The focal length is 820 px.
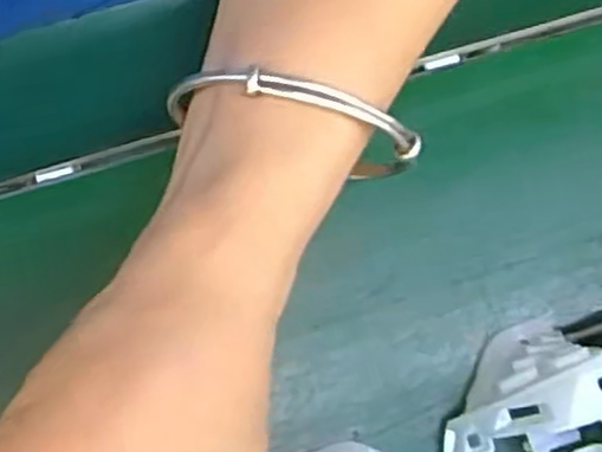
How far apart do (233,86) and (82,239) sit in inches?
5.29

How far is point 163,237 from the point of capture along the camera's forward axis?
0.178m

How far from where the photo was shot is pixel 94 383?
0.155m

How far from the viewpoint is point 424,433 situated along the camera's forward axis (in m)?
0.272

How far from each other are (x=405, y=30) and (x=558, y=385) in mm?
111

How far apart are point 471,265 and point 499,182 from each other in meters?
0.032

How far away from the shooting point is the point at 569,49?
1.013 ft

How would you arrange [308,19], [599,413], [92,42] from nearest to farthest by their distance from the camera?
[308,19] → [599,413] → [92,42]

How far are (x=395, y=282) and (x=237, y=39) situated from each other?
3.85 inches

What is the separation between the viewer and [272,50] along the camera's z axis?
0.223 metres

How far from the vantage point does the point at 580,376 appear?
25.4 centimetres

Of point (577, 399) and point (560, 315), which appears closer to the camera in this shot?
point (577, 399)

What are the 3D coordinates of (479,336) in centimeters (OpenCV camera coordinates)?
(5.6, 3.4, 28.1)

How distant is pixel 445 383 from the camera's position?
27.7cm

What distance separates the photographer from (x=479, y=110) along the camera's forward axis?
0.300m

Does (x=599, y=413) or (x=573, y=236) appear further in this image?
(x=573, y=236)

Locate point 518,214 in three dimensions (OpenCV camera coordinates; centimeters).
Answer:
(7.2, -0.5, 29.3)

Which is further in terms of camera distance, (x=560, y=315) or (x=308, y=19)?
(x=560, y=315)

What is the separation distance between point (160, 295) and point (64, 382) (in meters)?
0.025

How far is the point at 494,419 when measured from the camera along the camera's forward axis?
0.857ft

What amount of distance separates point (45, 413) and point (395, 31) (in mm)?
132

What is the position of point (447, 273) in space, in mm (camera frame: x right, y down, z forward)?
(47, 15, 283)

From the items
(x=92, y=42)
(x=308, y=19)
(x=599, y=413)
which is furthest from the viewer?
(x=92, y=42)
